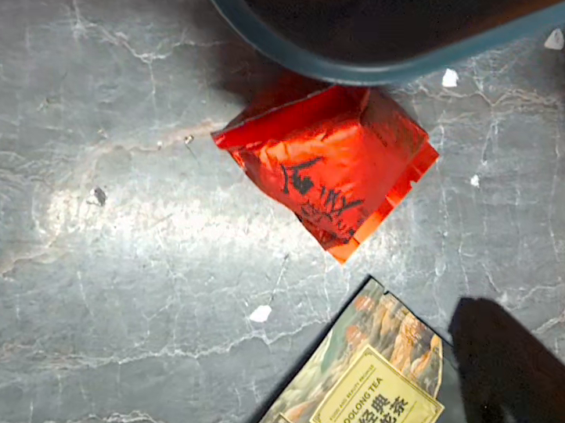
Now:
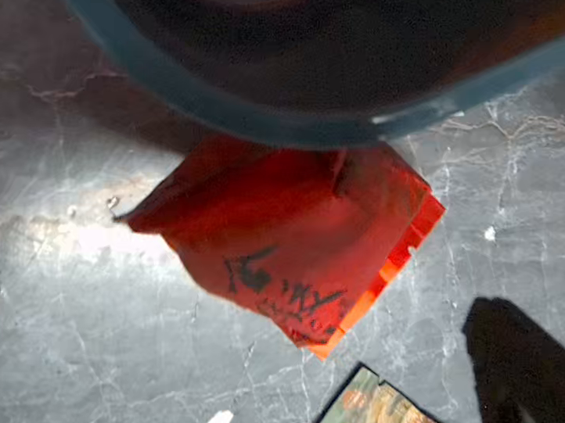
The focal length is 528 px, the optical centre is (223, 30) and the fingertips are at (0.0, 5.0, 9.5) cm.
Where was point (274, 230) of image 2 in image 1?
[317, 147]
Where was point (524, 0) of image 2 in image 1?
out of view
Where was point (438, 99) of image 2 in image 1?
[437, 55]
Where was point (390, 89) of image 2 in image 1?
[401, 49]
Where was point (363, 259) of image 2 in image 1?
[378, 178]
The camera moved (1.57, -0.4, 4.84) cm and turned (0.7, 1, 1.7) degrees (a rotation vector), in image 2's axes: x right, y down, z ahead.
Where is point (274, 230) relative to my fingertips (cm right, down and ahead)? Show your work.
Match in image 1: (317, 147)
Lens distortion: small
Corrected for the turn = (317, 147) rotated by (-0.7, -1, -1.7) degrees = (311, 151)
Disparity in y = 151 - 230 = -79 px
Pixels from centre = 151 - 30 = 121 px
Depth = (focal length × move down - pixels from centre × move ahead) / disparity = (528 × (-0.4) - 121 × 4.84) / (-79) = (-211.2 - 585.64) / (-79) = -796.84 / (-79) = 10.1 cm
Right of the camera ≈ 1.0 cm
Down from the camera ≈ 3.6 cm
Offset = (right, down, depth) - fingertips = (1.0, 3.6, 10.1) - (0.0, 5.0, 9.5) = (1.0, -1.4, 0.6) cm
Would closing now pinch that exact spot? maybe
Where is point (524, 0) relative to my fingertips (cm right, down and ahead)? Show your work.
Match in image 1: out of view, so can't triangulate
Depth by eye ≈ 10.5 cm
Right of the camera = (x - centre x) × depth / focal length = (524 - 223) × 10.5 / 528 = 6.0 cm
Down from the camera = (y - centre y) × depth / focal length = (0 - 30) × 10.5 / 528 = -0.6 cm
Offset = (right, down, depth) - fingertips = (6.0, -0.6, 10.5) - (0.0, 5.0, 9.5) = (6.0, -5.6, 1.0) cm
Would closing now pinch that exact spot? no
